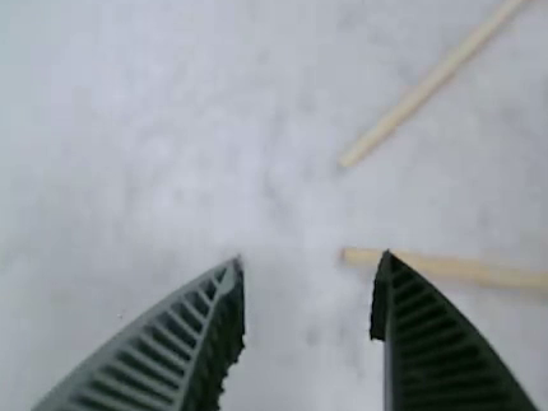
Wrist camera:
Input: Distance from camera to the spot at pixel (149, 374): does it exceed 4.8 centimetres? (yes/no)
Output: Yes
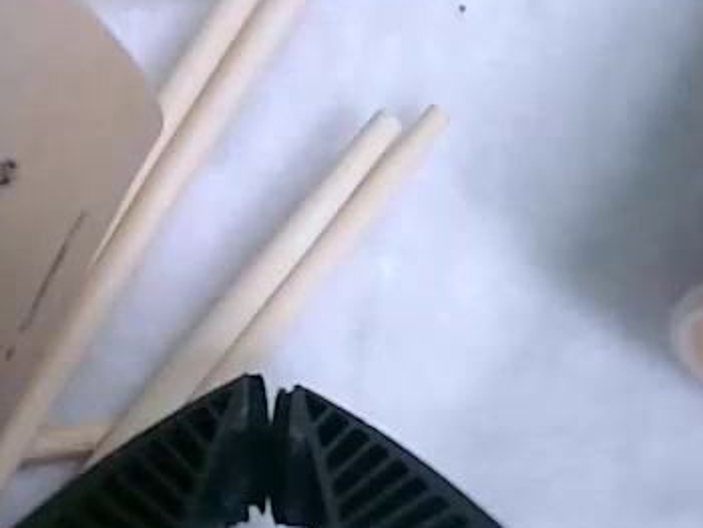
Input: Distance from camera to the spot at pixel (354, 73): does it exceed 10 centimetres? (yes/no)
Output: Yes
